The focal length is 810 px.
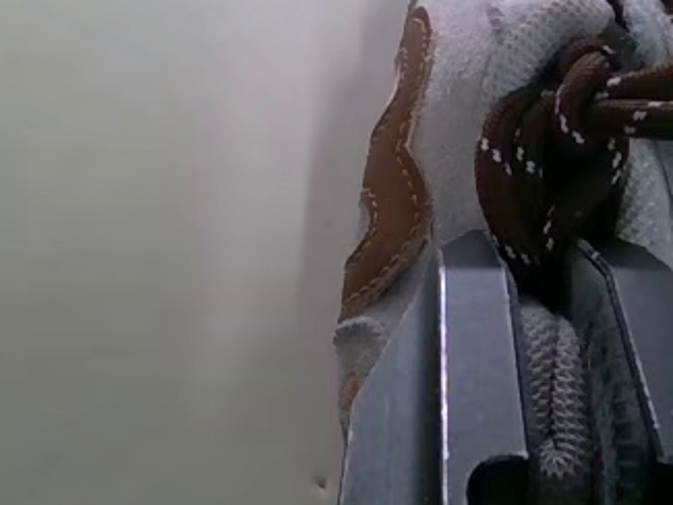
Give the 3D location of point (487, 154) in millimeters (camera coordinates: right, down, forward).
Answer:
(17, -11, 89)

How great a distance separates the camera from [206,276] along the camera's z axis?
0.467ft

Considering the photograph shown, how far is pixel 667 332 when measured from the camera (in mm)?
70

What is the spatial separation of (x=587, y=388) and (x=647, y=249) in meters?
0.024

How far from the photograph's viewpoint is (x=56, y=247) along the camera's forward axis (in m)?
0.144

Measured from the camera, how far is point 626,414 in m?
0.065

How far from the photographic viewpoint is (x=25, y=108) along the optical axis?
0.156 m

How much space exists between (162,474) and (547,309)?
69mm

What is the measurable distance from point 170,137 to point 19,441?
0.197 feet

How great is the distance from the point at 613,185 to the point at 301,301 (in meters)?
0.067

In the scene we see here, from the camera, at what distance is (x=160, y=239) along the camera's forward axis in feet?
0.477

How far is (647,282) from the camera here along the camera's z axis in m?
0.077

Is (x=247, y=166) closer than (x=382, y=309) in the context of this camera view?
No

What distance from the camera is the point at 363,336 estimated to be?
113 mm

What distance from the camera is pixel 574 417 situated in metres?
0.070

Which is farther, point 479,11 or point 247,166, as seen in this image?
point 247,166

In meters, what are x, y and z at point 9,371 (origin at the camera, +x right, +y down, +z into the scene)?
(-0.051, 0.018, 0.133)

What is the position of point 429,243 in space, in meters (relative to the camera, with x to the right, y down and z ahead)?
(0.012, -0.001, 0.101)

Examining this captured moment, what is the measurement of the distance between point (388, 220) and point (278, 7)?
8.2cm

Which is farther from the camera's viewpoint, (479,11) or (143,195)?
(143,195)

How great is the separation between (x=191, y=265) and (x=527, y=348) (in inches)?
3.27
